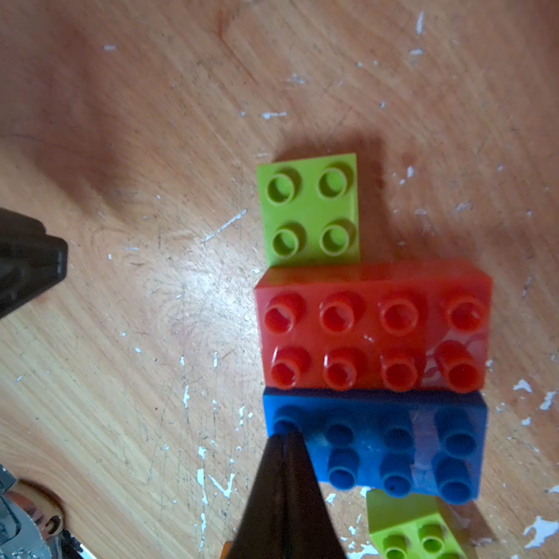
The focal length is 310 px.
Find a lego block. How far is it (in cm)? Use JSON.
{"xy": [377, 327], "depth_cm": 8.8}
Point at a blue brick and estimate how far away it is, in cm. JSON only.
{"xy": [402, 443], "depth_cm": 9.0}
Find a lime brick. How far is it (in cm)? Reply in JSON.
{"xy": [414, 528], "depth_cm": 12.9}
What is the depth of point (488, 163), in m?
0.106
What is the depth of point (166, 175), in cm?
12.7
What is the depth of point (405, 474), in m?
0.090
